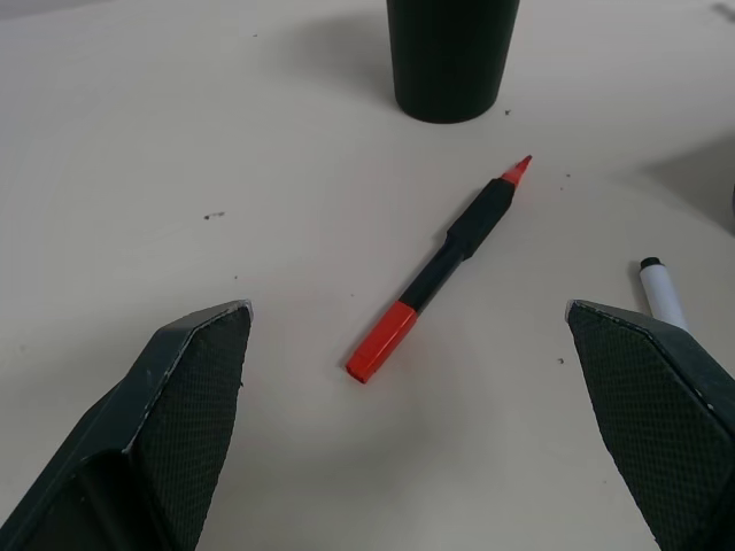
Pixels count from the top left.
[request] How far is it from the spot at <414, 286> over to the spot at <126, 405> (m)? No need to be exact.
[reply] 0.13
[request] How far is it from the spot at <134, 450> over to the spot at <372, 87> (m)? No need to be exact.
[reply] 0.27
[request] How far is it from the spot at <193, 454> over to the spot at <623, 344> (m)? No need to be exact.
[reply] 0.08
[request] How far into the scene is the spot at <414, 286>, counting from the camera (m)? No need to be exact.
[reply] 0.18
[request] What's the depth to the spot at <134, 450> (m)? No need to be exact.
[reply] 0.06
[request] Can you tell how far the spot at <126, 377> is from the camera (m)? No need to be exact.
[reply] 0.07
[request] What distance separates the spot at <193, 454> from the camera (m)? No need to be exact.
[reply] 0.07
